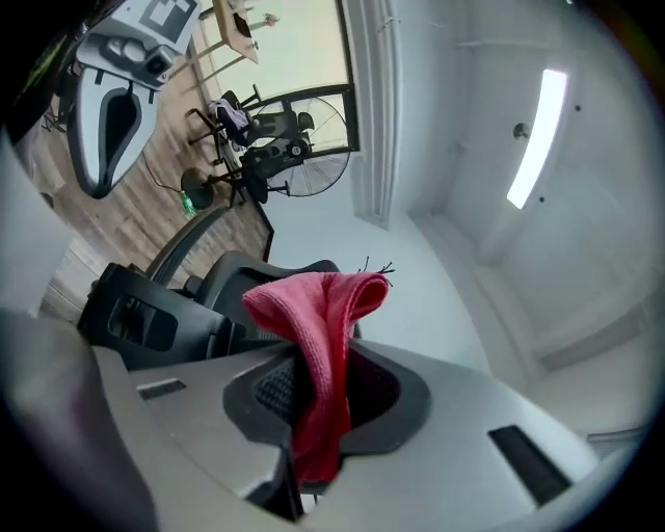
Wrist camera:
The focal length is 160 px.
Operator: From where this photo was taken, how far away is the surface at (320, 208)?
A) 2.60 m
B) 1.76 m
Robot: A) 2.60 m
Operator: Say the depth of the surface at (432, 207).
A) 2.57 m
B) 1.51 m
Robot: A) 2.57 m
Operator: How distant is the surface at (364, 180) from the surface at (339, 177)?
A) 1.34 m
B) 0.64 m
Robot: A) 1.34 m
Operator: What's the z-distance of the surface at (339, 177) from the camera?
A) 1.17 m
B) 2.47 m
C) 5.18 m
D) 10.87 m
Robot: A) 1.17 m
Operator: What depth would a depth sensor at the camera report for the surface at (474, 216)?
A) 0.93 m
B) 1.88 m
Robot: B) 1.88 m
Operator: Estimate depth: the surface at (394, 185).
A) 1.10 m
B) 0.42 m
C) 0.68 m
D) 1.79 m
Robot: D) 1.79 m
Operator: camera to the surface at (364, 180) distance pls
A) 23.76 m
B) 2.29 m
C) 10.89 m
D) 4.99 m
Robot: B) 2.29 m
